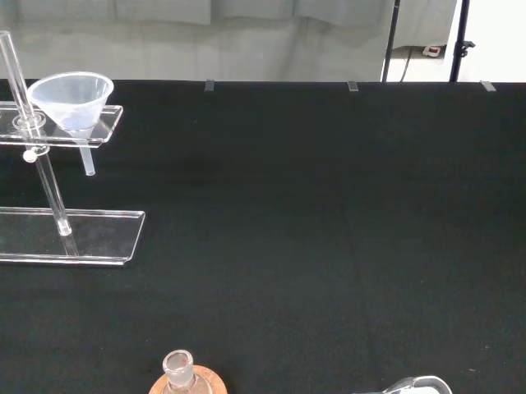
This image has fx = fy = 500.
1. Give a pixel on an upright rod, and its distance along the optical axis in inches. Format: JSON
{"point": [33, 139], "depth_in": 22}
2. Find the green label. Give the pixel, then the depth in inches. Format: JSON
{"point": null, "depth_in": null}
3. At which pixel can you see a funnel, and how far away, in inches? Format: JSON
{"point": [71, 98], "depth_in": 23}
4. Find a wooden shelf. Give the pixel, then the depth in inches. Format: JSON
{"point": null, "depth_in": null}
